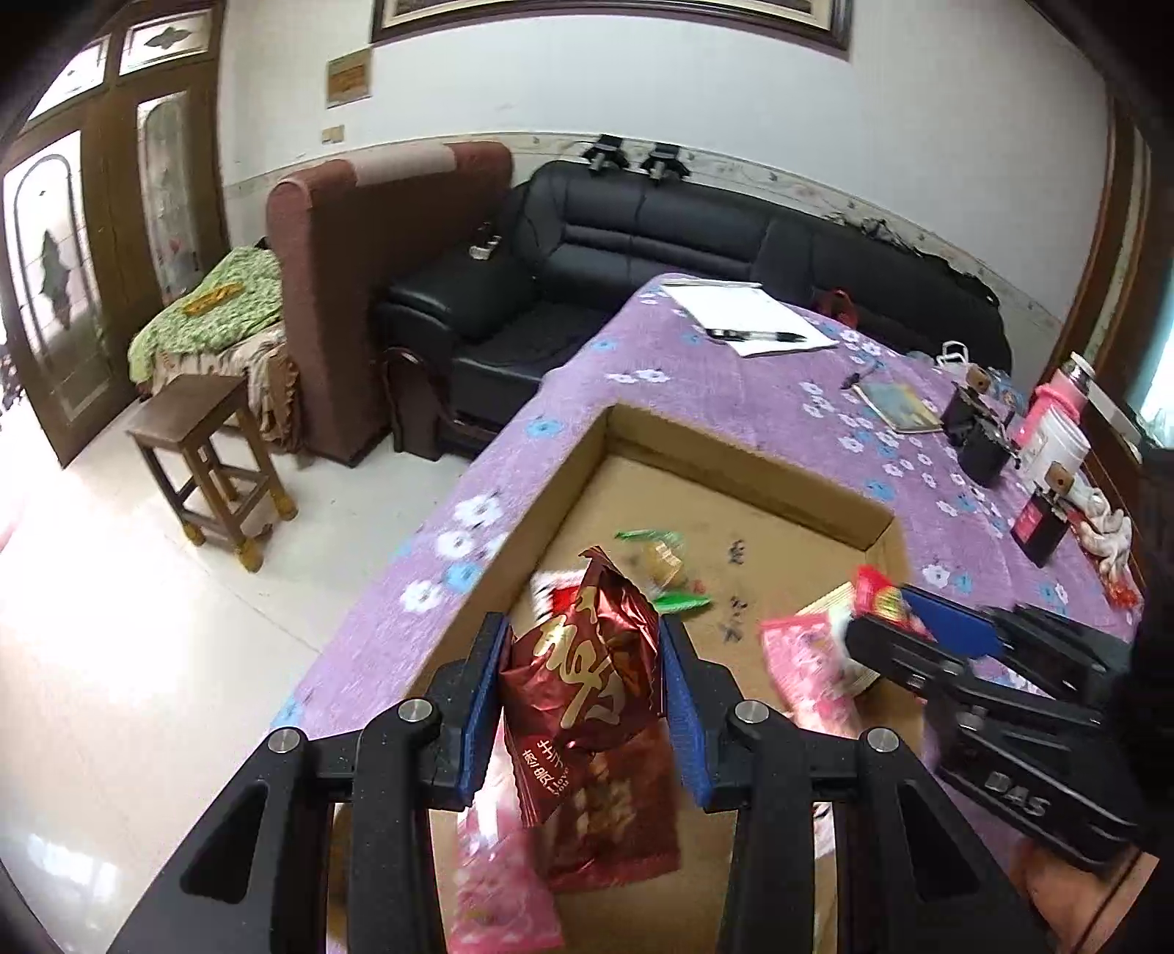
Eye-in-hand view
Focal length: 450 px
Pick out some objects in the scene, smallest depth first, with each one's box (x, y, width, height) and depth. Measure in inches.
pink snack packet: [760, 612, 103, 127], 7.2 in
cardboard box: [414, 404, 507, 550], 10.1 in
black leather sofa: [371, 161, 640, 298], 43.5 in

